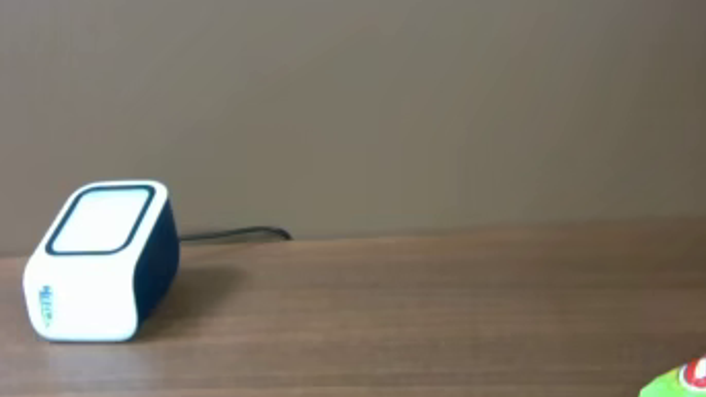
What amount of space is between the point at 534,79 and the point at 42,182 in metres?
0.47

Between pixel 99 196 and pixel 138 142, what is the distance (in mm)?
89

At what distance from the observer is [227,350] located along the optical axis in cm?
47.8

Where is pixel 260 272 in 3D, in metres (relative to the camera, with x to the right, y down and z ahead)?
(-0.081, 0.066, 0.590)

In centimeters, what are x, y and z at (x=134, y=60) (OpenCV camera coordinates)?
(-19.2, -12.1, 60.5)

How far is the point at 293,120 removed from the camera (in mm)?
615

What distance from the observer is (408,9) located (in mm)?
571

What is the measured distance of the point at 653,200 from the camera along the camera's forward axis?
0.62 m

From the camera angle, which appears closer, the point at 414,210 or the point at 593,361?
the point at 593,361

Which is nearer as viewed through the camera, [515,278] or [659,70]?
[515,278]

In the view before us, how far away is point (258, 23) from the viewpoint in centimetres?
58.5

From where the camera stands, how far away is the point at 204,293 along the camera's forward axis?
1.858 ft

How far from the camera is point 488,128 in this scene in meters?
0.60

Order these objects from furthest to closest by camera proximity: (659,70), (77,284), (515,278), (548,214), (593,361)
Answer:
(548,214), (659,70), (515,278), (77,284), (593,361)

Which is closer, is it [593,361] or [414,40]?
[593,361]

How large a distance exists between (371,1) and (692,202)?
0.35 metres

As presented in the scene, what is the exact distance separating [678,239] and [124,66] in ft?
1.68

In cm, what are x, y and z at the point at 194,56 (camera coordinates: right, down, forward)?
(-13.8, -12.3, 59.9)

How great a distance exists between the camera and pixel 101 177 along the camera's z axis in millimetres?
650

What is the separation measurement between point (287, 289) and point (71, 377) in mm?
178

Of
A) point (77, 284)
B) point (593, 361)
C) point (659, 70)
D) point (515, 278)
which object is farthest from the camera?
point (659, 70)

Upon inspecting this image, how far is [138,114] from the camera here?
62.3 centimetres

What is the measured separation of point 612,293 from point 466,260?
0.418 feet
